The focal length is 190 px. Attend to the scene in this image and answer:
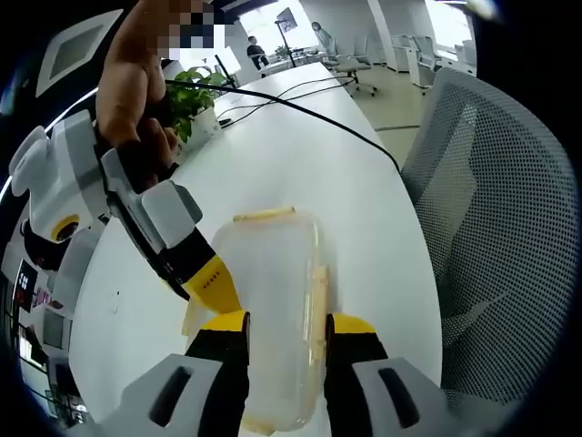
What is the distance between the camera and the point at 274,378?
0.477 feet

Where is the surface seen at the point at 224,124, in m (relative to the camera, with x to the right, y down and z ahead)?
(-0.255, -0.403, 0.664)

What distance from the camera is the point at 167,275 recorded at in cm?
14.3

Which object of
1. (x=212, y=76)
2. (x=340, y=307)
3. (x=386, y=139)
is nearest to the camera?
(x=340, y=307)

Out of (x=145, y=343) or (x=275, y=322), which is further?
(x=145, y=343)

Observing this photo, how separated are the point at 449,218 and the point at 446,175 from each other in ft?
0.168

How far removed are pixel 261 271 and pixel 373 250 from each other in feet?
0.432

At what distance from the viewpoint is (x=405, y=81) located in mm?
2464

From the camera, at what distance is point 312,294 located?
186 millimetres

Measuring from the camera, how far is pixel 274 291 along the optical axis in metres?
0.205

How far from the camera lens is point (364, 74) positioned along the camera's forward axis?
10.419ft

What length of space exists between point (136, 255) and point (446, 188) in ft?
1.984

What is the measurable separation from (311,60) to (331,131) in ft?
10.568

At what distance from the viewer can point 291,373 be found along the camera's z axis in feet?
0.474

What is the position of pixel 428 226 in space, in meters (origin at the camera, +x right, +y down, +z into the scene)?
(0.189, 0.001, 0.208)

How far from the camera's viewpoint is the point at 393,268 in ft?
0.570

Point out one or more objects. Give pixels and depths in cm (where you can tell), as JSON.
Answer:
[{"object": "black cable", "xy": [300, 109]}, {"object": "white table", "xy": [300, 155], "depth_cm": 34.4}, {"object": "clear plastic container", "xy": [270, 291]}, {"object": "potted plant", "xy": [191, 96], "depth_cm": 47.0}, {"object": "grey mesh chair", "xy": [499, 228]}]

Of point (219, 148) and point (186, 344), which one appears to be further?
point (219, 148)
